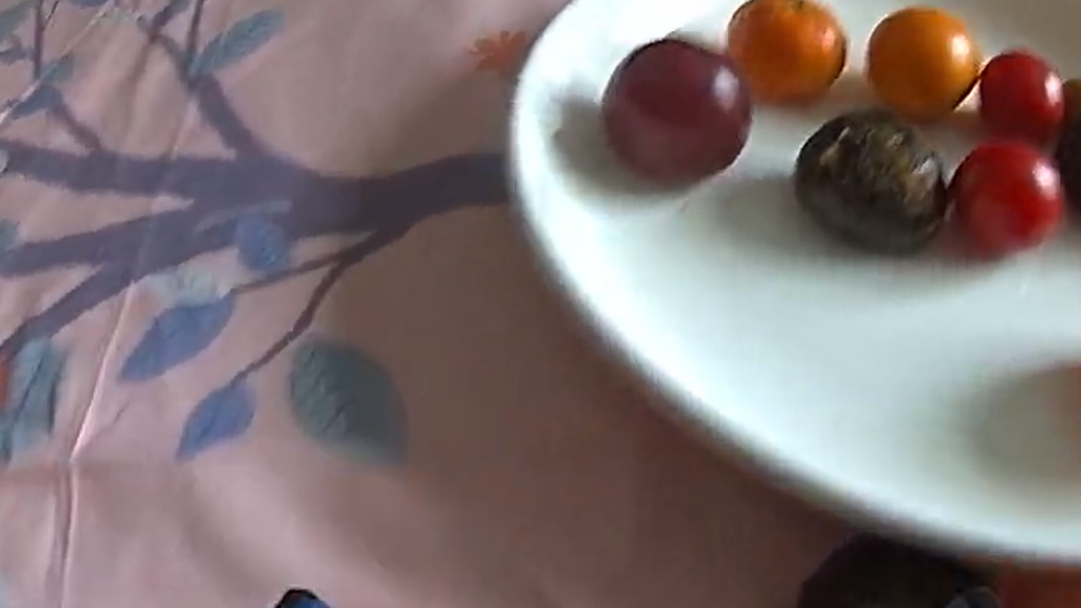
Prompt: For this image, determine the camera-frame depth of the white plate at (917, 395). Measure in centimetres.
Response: around 21.0 centimetres

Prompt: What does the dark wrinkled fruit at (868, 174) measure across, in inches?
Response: around 1.6 inches

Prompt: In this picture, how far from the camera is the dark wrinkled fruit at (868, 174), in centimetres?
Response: around 22.7 centimetres

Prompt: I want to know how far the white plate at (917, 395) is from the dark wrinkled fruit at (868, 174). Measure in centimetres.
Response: around 5.9 centimetres

